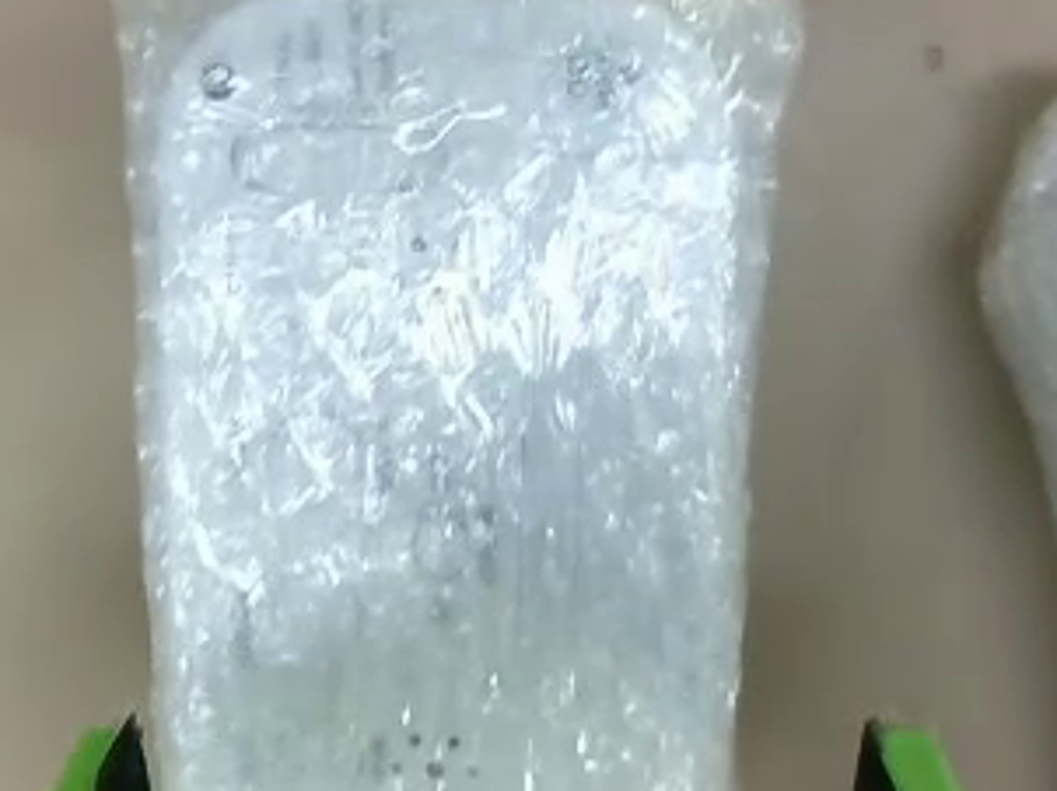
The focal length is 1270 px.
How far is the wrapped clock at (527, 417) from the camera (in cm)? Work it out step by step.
Actual size ≈ 7.6 cm
Endpoints: (139, 440), (751, 405)
Size in pixels = √((751 − 139)² + (440 − 405)²) = 613 px
Distance = focal length × actual size / size in pixels = 1270 × 7.6 / 613 = 15.7 cm
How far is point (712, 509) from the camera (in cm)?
15.0
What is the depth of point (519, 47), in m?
0.142
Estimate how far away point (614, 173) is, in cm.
14.4
